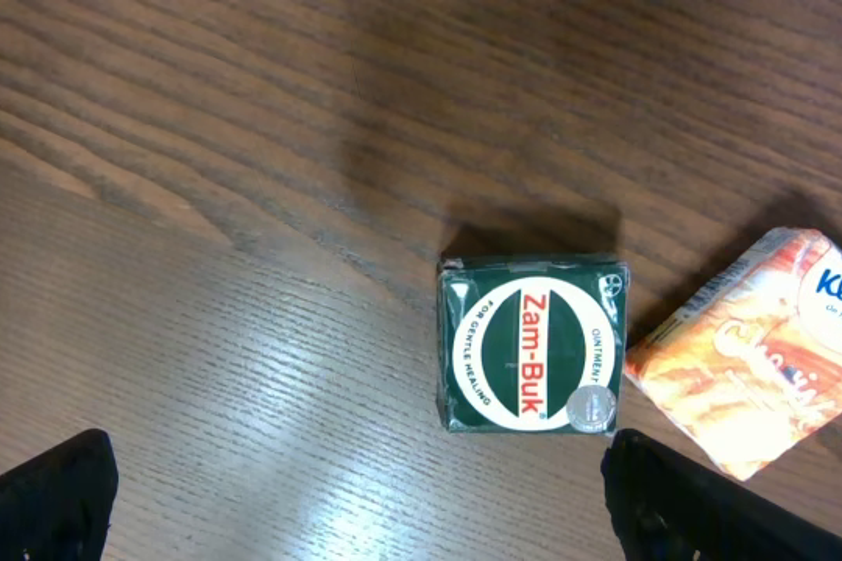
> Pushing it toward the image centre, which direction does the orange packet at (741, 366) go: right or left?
left
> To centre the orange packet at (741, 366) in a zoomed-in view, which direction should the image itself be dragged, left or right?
left
